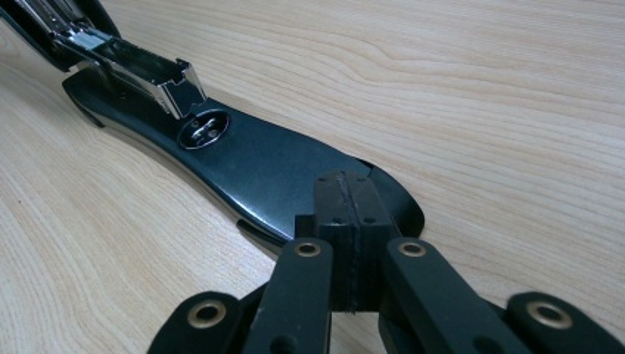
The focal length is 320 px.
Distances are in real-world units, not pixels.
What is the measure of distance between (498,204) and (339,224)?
87 mm

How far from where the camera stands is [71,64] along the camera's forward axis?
0.189 meters

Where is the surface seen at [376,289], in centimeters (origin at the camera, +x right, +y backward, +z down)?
(1.5, -7.3, 2.6)

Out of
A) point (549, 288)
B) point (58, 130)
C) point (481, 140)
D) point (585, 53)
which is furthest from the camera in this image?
point (58, 130)

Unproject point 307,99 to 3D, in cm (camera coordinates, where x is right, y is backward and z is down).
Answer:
(-0.3, -18.5, -4.4)

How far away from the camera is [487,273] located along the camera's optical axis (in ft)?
0.358

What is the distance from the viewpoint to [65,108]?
0.223 meters

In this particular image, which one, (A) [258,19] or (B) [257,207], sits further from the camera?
(A) [258,19]

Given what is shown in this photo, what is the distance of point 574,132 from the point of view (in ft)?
0.461

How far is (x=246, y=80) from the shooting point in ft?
0.681

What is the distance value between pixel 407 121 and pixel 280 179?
0.074m

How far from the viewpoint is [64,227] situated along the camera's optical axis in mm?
153

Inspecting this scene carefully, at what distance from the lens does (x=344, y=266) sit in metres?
0.072

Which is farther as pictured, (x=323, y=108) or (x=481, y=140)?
(x=323, y=108)

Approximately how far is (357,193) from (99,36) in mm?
191

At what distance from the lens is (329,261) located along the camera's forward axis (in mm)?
61

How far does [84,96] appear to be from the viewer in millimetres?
195

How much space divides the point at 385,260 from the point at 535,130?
12.4cm

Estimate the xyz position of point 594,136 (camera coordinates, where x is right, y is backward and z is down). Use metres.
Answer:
(0.122, -0.137, -0.017)

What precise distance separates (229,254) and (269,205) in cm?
2.7

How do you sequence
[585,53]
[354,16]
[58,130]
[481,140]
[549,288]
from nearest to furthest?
[549,288] < [481,140] < [585,53] < [58,130] < [354,16]

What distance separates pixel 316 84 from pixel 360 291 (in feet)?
0.473

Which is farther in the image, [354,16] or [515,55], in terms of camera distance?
[354,16]
